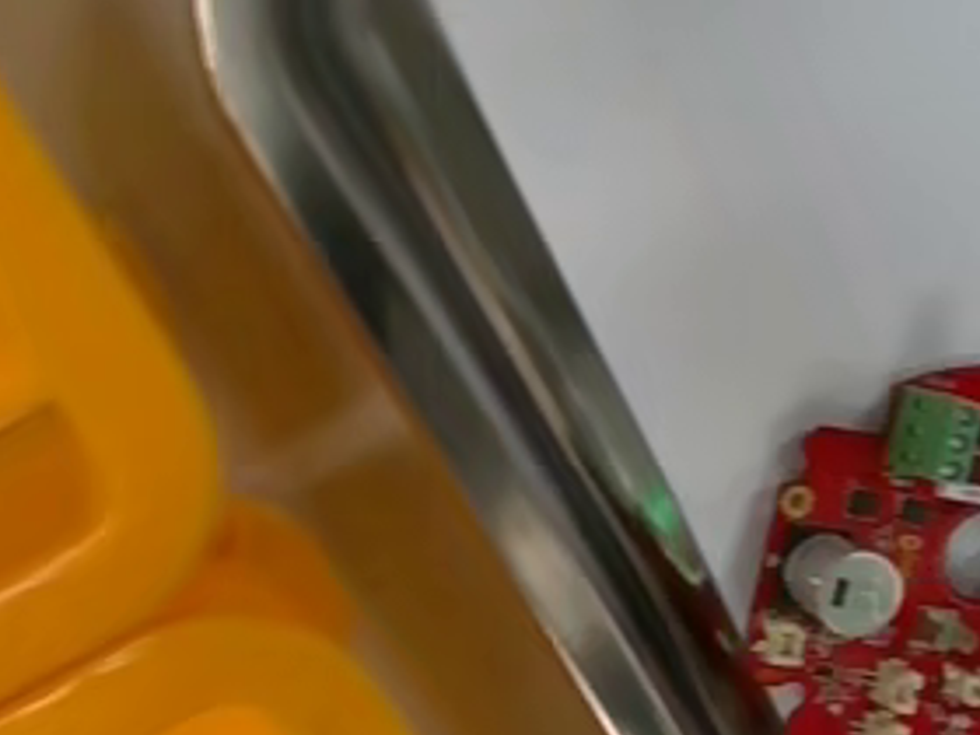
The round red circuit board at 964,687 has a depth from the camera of 26.9 cm.
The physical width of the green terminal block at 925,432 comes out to 1.5 cm.
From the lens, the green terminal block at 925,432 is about 25.4 cm away.
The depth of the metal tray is 21.8 cm.
